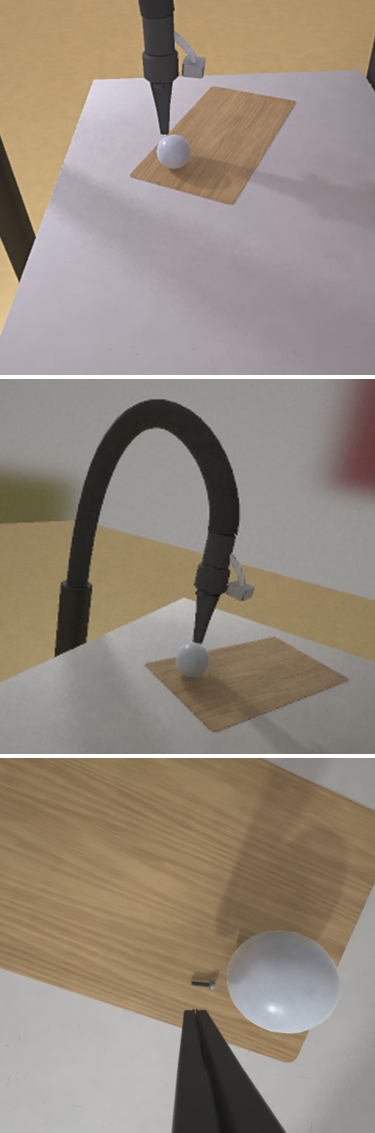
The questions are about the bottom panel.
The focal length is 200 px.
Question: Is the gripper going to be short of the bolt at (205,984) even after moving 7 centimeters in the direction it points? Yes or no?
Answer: no

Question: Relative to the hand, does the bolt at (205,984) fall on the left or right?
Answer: I'd say right.

